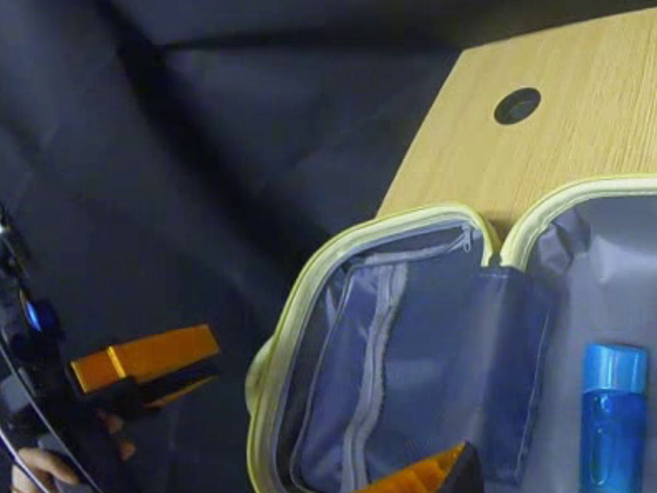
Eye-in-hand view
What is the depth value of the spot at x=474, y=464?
14.6cm
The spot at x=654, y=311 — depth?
29.2cm
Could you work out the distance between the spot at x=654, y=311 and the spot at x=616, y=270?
4.8cm
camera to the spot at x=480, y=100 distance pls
56.6cm
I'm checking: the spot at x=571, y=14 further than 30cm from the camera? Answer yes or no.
yes
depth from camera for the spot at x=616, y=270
32.8cm
